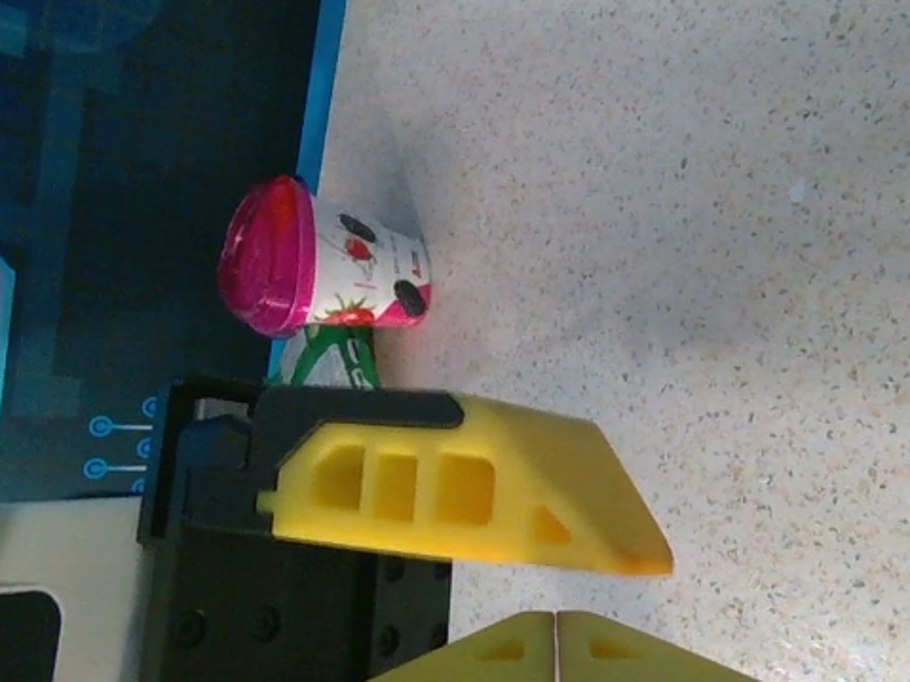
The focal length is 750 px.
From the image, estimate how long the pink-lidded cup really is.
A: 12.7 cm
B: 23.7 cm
A
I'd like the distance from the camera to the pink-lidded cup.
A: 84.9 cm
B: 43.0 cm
B
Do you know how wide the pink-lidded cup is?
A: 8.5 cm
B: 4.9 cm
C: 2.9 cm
A
